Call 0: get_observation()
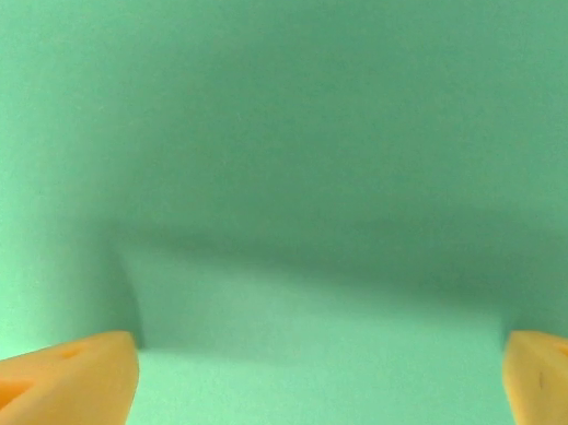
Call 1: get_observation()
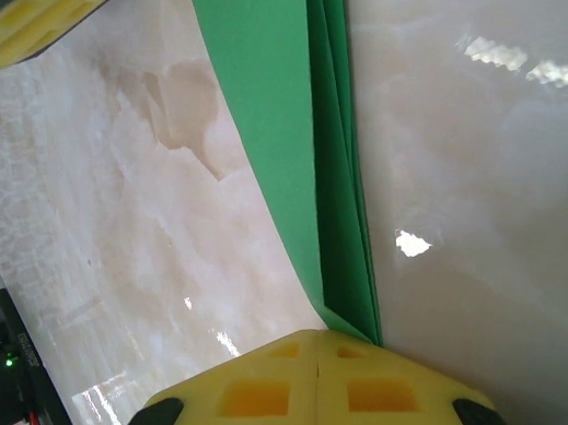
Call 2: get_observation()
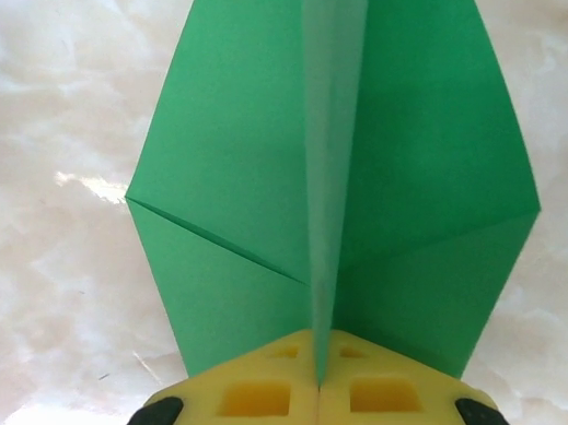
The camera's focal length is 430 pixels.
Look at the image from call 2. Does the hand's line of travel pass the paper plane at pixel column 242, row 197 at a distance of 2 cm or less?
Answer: nope
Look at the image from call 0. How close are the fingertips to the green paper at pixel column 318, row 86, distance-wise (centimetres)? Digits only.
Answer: 5.6
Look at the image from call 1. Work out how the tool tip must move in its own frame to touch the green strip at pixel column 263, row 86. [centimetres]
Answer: left 1.2 / up 5.3 / forward 2.0
